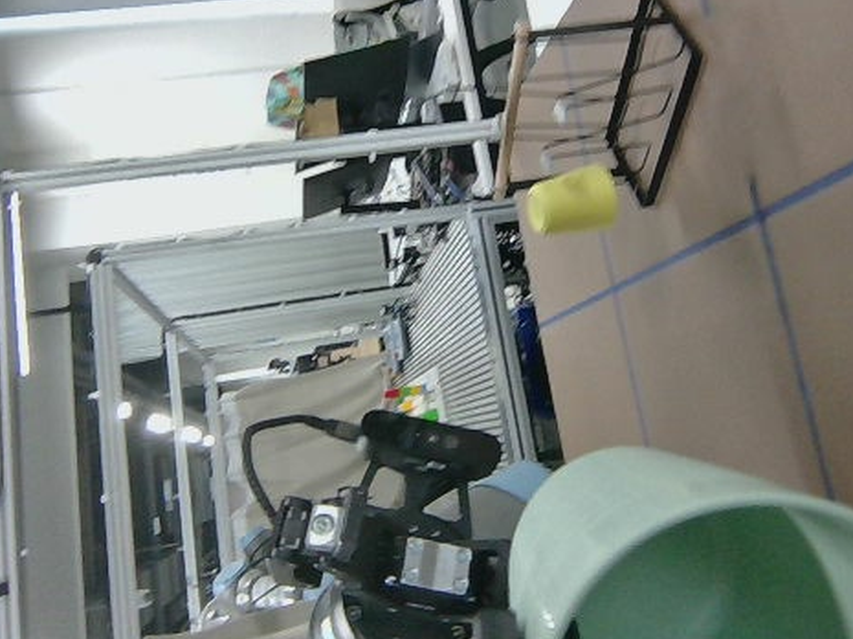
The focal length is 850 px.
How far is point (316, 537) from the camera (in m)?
0.396
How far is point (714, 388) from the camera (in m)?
0.940
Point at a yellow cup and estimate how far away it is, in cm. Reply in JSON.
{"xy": [580, 199], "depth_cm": 94.6}
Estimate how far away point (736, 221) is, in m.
0.847
